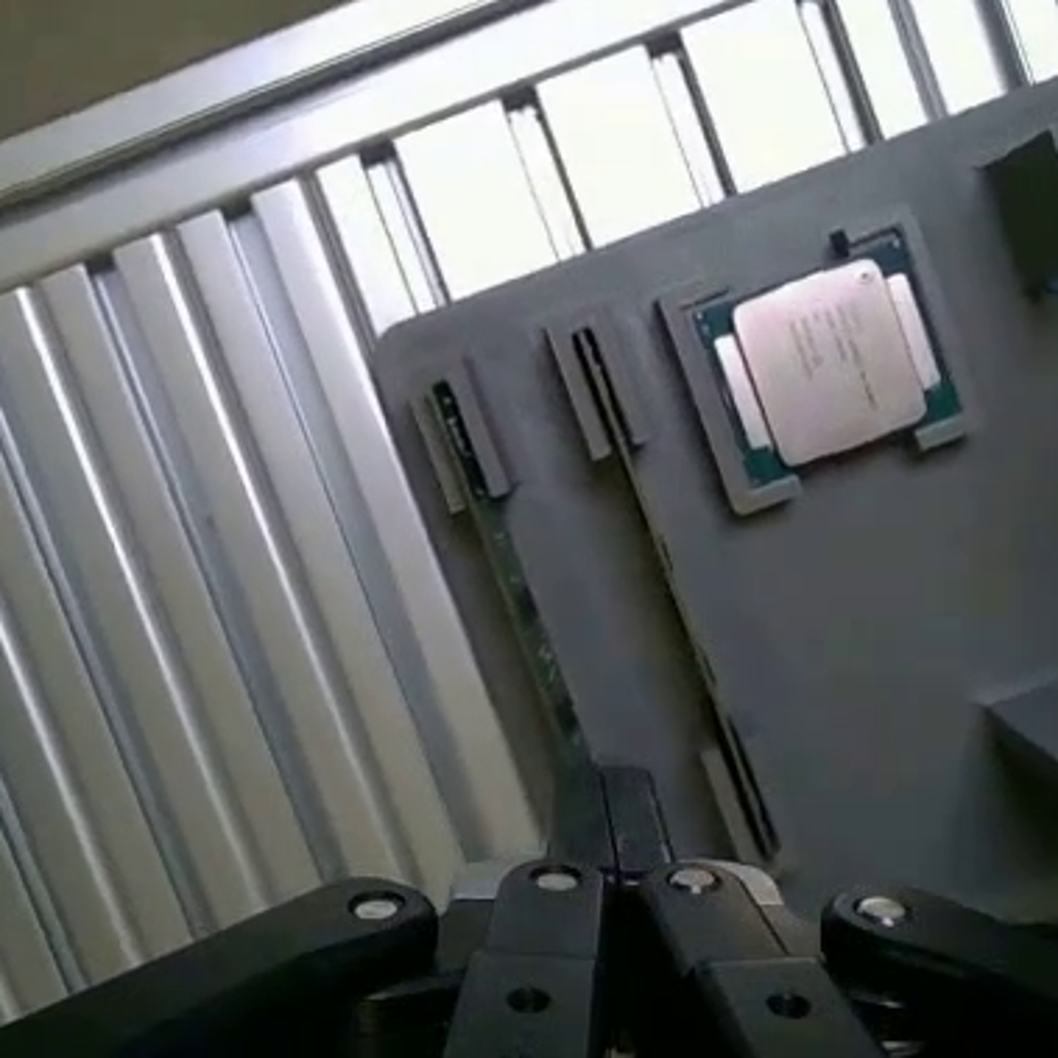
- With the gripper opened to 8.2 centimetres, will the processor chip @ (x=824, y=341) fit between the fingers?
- Yes
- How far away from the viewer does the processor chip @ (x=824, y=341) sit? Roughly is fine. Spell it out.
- Twenty-six centimetres
